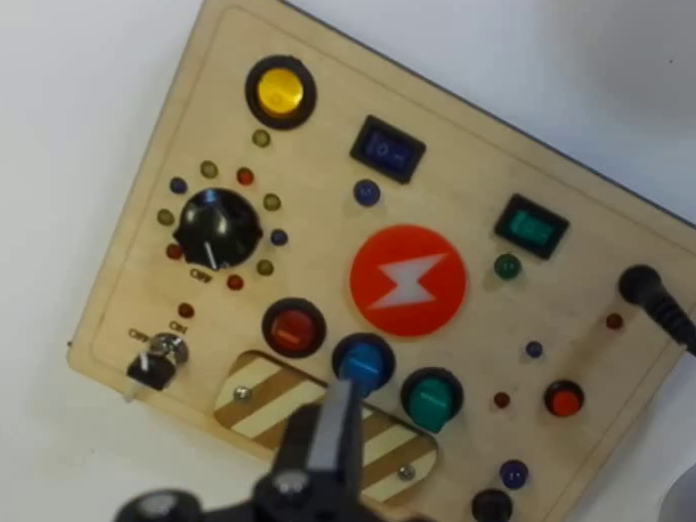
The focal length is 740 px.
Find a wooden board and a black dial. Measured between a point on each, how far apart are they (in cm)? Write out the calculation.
Wooden board: pixel (309, 226), depth ~ 24.6 cm
Black dial: pixel (217, 228), depth ~ 23.7 cm
Gap across the image ~ 2.8 cm
Depth gap = 24.6 - 23.7 = 0.9 cm
Total distance = sqrt(gap across the image**2 + depth gap**2) = sqrt(2.8**2 + 0.9**2) = 2.9 cm
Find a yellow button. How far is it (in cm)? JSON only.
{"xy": [279, 93], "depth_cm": 23.0}
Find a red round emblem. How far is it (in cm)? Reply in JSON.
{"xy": [407, 280], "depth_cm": 24.9}
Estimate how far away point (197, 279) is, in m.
0.254
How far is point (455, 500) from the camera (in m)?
0.275
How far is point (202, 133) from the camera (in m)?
0.238
